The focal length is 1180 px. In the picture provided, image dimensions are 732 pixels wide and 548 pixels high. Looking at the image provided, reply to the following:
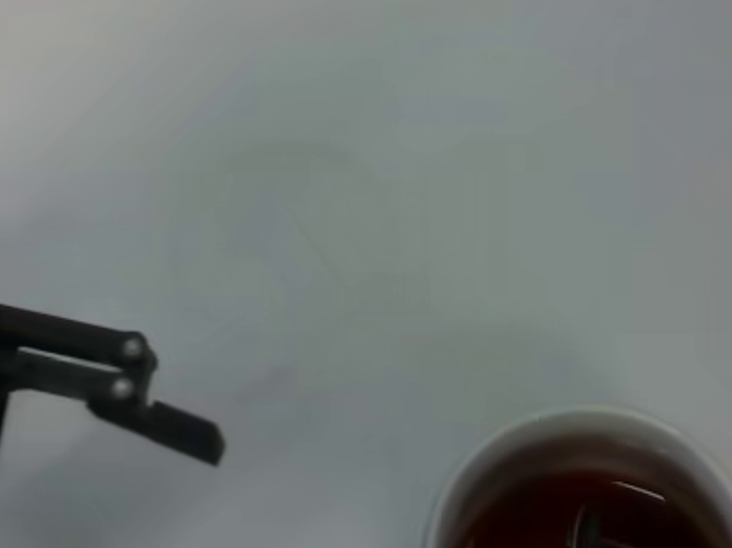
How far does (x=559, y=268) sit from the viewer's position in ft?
1.332

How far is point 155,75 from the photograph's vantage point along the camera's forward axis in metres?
0.467

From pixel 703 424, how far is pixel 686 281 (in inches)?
1.98

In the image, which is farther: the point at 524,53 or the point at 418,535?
the point at 524,53

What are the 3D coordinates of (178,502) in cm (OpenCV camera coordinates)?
(-6.1, 7.5, 38.9)

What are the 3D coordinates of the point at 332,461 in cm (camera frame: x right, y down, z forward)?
(-1.1, 6.1, 38.7)

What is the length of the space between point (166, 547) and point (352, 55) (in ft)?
0.647

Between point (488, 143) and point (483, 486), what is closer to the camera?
point (483, 486)

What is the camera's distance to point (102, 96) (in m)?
0.467

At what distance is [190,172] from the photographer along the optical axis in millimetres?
445

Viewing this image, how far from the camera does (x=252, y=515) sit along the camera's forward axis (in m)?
0.384

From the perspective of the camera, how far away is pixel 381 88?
0.449m

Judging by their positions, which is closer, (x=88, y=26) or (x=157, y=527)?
(x=157, y=527)

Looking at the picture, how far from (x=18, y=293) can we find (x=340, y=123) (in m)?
0.133

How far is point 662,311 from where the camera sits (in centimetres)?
39.4

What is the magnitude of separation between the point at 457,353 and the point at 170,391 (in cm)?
9.9

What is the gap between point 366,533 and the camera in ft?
1.233

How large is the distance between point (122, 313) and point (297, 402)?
0.244ft

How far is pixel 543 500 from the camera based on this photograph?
0.360 metres

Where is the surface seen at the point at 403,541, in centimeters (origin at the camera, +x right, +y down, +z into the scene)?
(1.2, 8.4, 37.3)

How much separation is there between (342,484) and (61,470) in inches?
3.77
